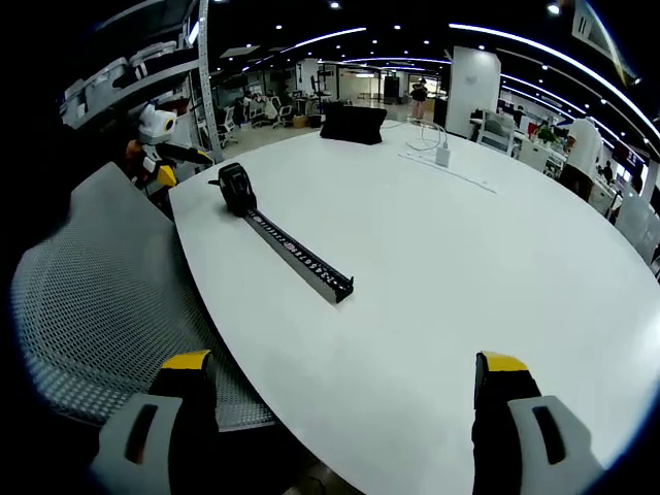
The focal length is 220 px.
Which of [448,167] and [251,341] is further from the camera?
[448,167]

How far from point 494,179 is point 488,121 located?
106.34 inches

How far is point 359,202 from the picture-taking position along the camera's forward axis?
14.66 inches

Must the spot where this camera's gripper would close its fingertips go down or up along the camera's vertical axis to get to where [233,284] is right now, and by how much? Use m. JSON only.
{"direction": "up", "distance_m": 0.024}

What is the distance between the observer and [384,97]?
4684mm

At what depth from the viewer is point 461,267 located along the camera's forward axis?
0.25 m

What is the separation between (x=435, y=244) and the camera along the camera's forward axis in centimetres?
28.8

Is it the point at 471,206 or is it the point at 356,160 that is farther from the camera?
the point at 356,160

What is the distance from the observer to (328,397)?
155 mm

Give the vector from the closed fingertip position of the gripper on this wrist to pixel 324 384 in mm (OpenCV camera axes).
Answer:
(-16, 50, 38)

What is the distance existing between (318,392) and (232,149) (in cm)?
399.5

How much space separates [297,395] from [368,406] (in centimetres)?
6.0

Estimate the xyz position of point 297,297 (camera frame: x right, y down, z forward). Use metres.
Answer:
(-0.044, 0.048, 0.232)

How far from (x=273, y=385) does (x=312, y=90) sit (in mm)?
5945

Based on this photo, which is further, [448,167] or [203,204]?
[448,167]

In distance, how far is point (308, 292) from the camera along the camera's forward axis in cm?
23.7

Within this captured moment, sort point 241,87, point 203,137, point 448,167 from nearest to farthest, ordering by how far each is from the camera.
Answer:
point 448,167
point 203,137
point 241,87

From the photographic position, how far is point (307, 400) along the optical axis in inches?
5.99

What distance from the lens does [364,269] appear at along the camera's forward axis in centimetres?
25.9

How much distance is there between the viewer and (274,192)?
0.42 metres

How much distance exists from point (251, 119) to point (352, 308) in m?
5.41

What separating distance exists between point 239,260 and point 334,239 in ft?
0.44

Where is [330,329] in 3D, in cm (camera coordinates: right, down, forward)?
(-0.8, 7.4, 20.4)

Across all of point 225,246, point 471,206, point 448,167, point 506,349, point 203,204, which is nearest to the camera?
point 506,349

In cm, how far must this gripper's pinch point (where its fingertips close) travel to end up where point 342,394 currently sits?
6.4

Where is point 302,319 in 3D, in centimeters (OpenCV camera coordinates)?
(-3.6, 6.6, 21.2)

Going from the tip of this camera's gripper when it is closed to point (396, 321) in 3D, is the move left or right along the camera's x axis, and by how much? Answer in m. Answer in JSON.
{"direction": "right", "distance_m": 0.054}
